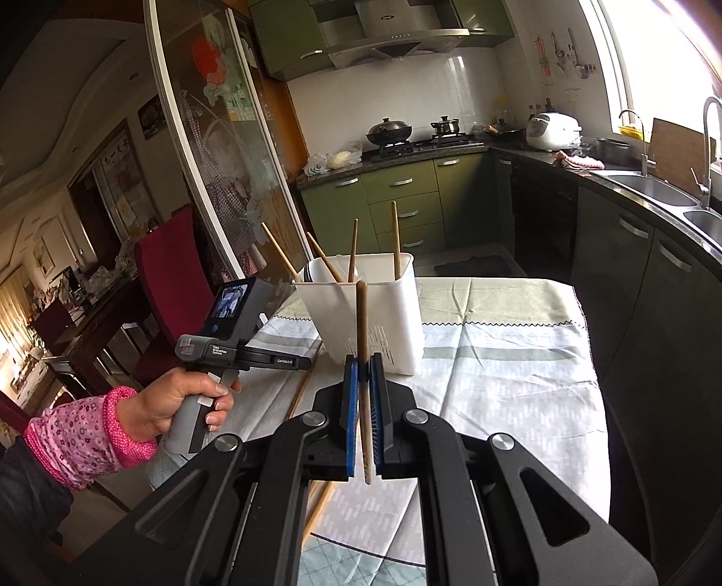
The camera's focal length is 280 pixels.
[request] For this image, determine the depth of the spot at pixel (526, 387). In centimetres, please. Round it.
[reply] 29
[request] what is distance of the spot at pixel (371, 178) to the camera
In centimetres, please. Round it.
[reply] 162
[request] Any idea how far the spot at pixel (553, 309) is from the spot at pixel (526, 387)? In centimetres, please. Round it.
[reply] 17
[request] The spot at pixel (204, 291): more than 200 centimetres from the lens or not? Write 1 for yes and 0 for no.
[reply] 0
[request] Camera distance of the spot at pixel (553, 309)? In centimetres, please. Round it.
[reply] 37
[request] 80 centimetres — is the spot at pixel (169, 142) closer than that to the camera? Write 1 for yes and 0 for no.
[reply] 0
